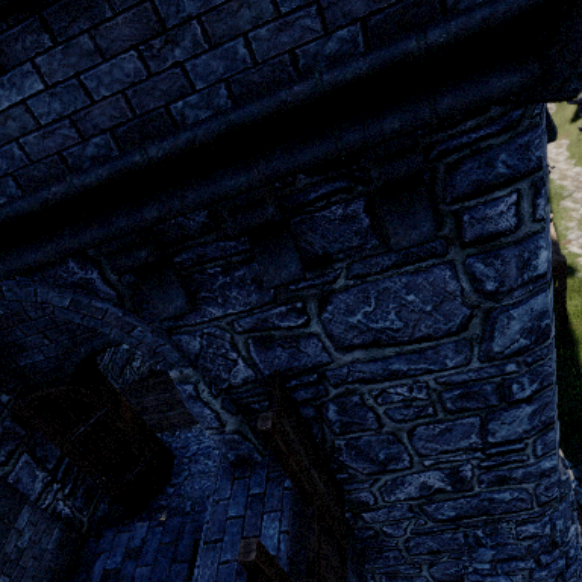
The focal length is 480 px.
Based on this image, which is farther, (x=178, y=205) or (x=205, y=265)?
(x=205, y=265)

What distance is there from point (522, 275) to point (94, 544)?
20.9ft

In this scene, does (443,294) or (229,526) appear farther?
(229,526)

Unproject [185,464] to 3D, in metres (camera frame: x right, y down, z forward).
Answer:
(-1.73, 2.87, 7.63)

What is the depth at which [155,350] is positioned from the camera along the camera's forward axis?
14.6ft

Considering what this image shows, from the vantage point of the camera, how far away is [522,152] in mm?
3415

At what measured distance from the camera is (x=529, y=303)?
406cm

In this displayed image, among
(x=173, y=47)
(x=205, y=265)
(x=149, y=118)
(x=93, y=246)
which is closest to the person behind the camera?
(x=173, y=47)

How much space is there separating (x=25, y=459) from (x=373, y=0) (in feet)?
20.7

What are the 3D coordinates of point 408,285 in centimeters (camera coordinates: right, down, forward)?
(95, -2, 398)

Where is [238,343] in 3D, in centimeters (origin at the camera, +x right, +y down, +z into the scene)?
(-48, 50, 443)

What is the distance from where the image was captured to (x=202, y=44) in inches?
106

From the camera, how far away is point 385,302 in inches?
161

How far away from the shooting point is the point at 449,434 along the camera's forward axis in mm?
4961

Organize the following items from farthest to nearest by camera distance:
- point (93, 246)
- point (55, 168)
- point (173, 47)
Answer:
1. point (93, 246)
2. point (55, 168)
3. point (173, 47)

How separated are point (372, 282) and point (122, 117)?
2.14m

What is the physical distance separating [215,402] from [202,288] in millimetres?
1258

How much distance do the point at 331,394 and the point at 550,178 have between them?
27.7 metres

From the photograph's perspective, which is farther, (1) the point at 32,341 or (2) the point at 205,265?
(1) the point at 32,341

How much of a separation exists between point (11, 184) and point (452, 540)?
6395 mm

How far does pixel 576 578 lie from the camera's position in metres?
6.76

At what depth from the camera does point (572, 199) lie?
2532cm

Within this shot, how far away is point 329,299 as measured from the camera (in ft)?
13.4
